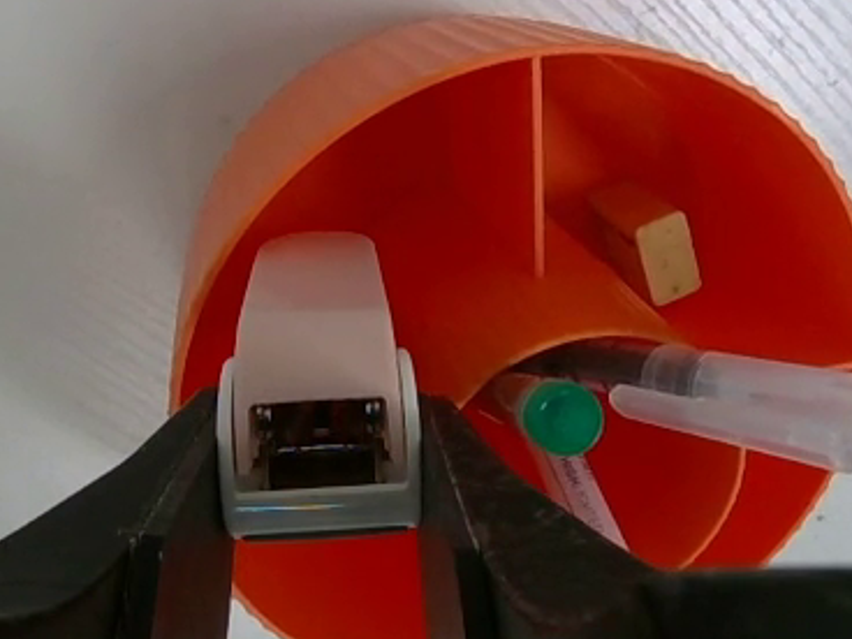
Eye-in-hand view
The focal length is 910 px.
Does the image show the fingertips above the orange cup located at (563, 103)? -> No.
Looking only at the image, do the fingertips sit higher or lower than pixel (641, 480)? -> Higher.
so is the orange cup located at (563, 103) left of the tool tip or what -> No.
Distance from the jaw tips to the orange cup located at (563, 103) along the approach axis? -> 106 mm forward.
